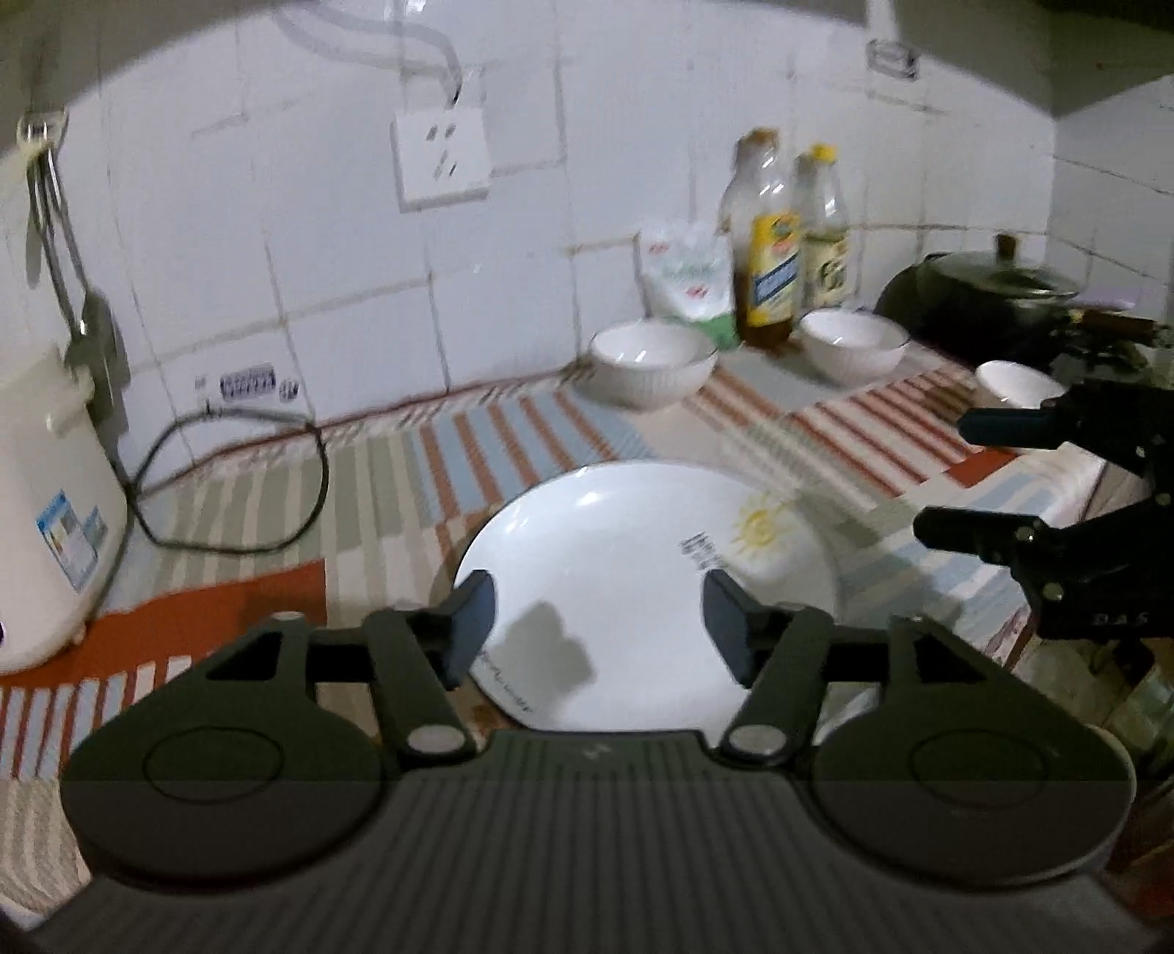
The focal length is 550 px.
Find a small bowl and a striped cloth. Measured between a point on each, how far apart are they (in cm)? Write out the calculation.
Small bowl: at (642, 379), depth ≈ 47.4 cm
Striped cloth: at (417, 478), depth ≈ 44.8 cm
Difference across the image ≈ 20.9 cm
Depth difference = 47.4 - 44.8 = 2.6 cm
Distance = √(difference across the image² + depth difference²) = √(20.9² + 2.6²) = 21.1 cm
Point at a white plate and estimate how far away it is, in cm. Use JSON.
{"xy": [596, 561], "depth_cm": 33.2}
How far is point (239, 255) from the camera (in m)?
0.416
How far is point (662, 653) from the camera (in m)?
0.281
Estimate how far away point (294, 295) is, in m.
0.459
